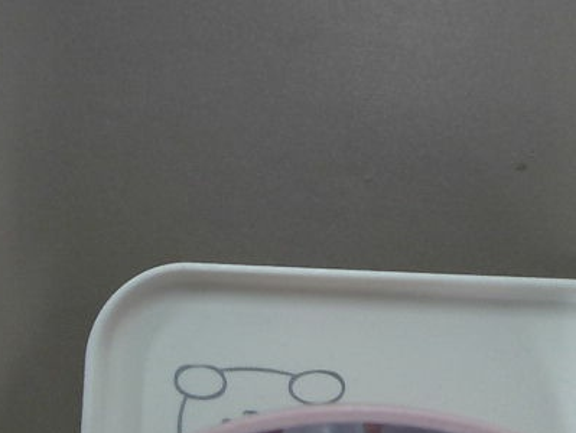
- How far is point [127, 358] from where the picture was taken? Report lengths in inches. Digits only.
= 9.2
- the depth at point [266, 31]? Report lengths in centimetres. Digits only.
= 24.6
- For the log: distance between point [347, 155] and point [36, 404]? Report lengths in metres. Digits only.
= 0.144
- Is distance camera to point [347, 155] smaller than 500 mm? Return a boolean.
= True
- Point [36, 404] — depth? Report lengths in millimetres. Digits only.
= 238
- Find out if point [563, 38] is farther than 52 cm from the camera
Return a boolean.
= False
